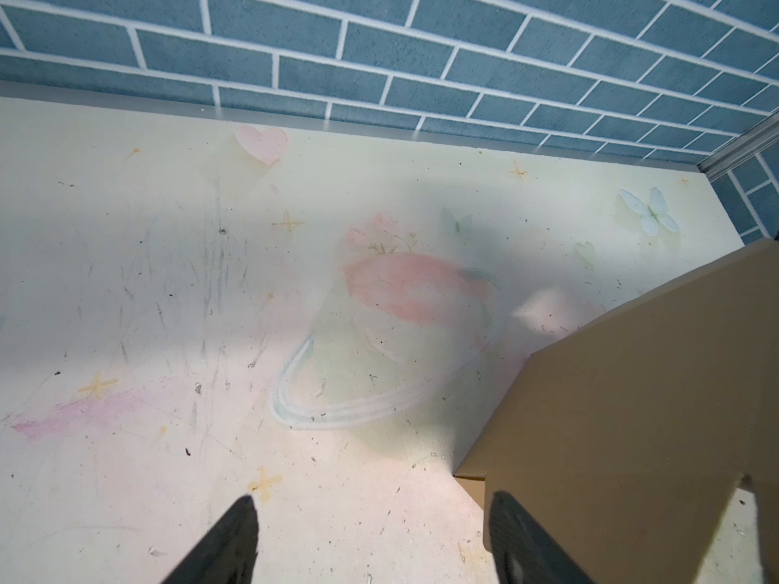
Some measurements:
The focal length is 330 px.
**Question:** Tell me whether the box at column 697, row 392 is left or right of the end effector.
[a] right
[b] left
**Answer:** [a]

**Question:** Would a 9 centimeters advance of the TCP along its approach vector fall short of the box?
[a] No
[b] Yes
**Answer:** [a]

